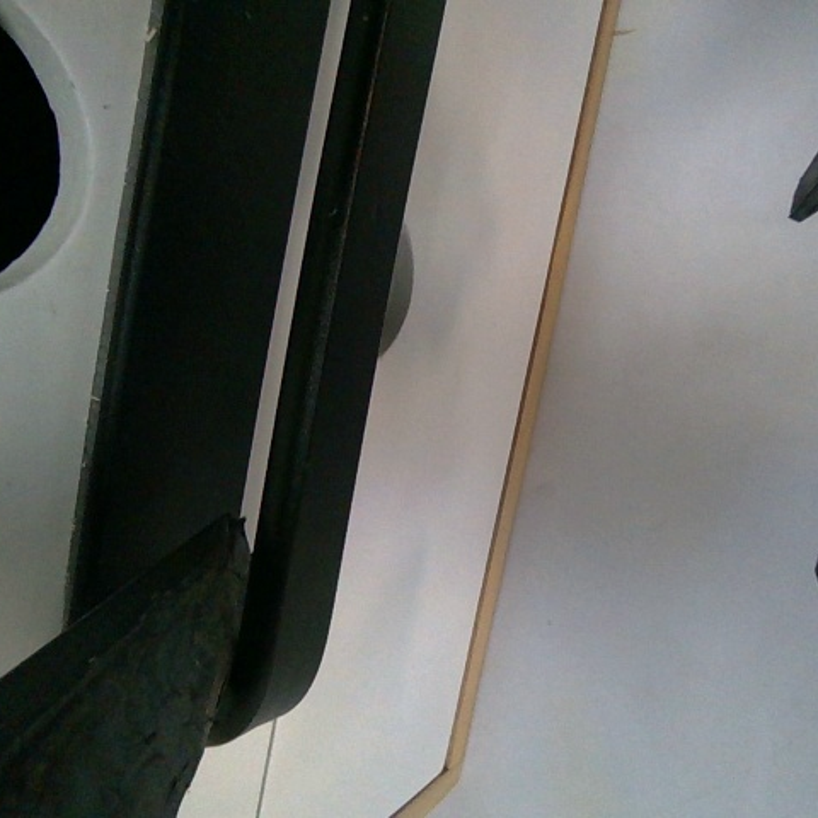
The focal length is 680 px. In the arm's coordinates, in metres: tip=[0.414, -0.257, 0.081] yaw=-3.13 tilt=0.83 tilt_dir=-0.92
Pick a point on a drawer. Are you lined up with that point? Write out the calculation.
Drawer: at (12, 443)
Going straight down, the gripper lands at: (733, 520)
Offset right in the image ~ -0.052 m
Offset up in the image ~ 0.012 m
Image right, in the arm's axes = (cos(yaw), sin(yaw)) = (cos(-3.13), sin(-3.13)) = (-1.000, -0.012)
Image up, in the arm's axes = (-sin(yaw), cos(yaw)) = (0.012, -1.000)
Move = offset right * image right + offset up * image up = -0.052 * (-1.000, -0.012) + 0.012 * (0.012, -1.000) = (0.052, -0.011) m
Target = tip + move = (0.414, -0.257) + (0.052, -0.011) = (0.466, -0.268) m
Distance to move = sqrt(0.052**2 + (-0.011)**2) = 0.053 m
Lined up (within 0.02 m)? 0.053 >= 0.02, so no
